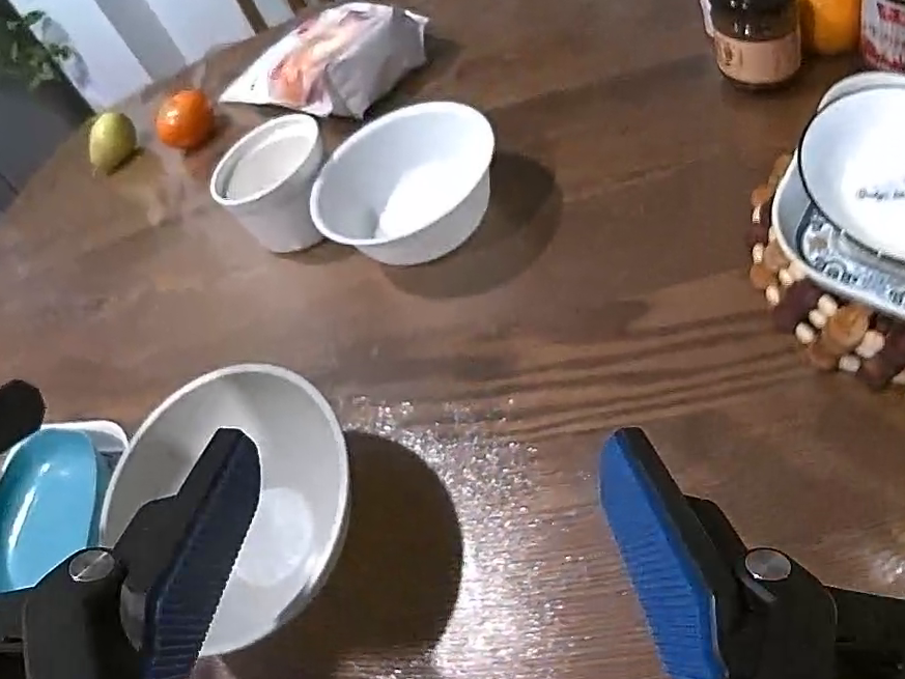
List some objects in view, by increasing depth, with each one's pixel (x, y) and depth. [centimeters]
1. white bowl: [293, 540], 29.0 cm
2. white bowl: [412, 186], 42.3 cm
3. white cup: [265, 179], 44.6 cm
4. white plastic food bag: [344, 58], 48.0 cm
5. green pear: [113, 138], 64.3 cm

